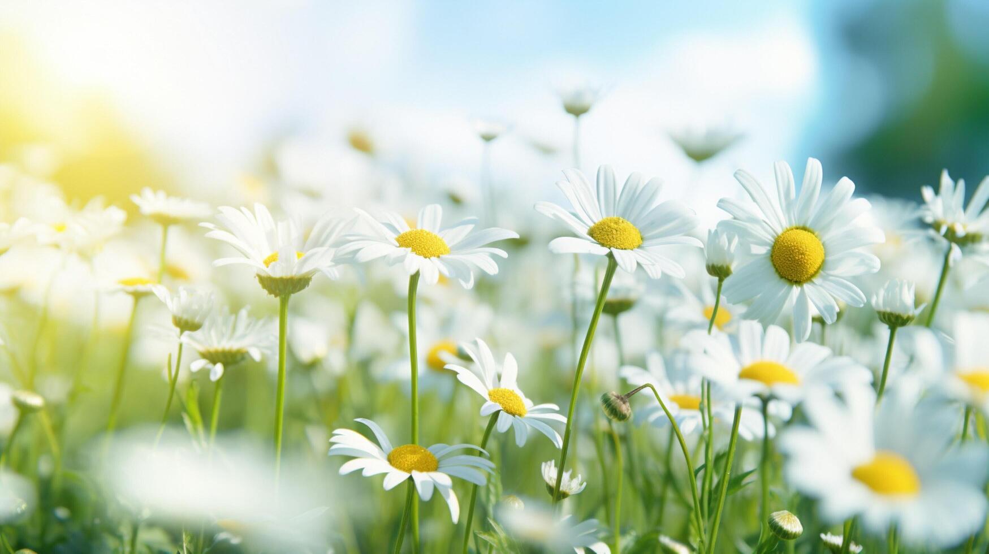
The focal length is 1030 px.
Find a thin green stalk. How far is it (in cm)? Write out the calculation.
Location: (581, 370)
Edge pixels: (553, 502), (610, 255)
Size in pixels = sqrt((610 - 553)**2 + (502 - 255)**2) = 253 px
True size ~ 7.0 cm
Depth = focal length * true size / size in pixels = 1030 * 7.0 / 253 = 28.5 cm
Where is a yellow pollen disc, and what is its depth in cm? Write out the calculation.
Location: (888, 475)
Edge pixels: (853, 469), (920, 482)
Size in pixels = sqrt((920 - 853)**2 + (482 - 469)**2) = 68 px
True size ~ 1.5 cm
Depth = focal length * true size / size in pixels = 1030 * 1.5 / 68 = 22.7 cm
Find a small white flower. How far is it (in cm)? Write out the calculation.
Location: (410, 462)
Edge pixels: (329, 440), (486, 480)
Size in pixels = sqrt((486 - 329)**2 + (480 - 440)**2) = 162 px
True size ~ 4.3 cm
Depth = focal length * true size / size in pixels = 1030 * 4.3 / 162 = 27.3 cm
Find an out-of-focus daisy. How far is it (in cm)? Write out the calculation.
Location: (771, 364)
Edge pixels: (697, 354), (871, 376)
Size in pixels = sqrt((871 - 697)**2 + (376 - 354)**2) = 175 px
True size ~ 4.7 cm
Depth = focal length * true size / size in pixels = 1030 * 4.7 / 175 = 27.7 cm
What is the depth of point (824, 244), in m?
0.313
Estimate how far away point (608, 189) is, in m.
0.313
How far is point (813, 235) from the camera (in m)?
0.313
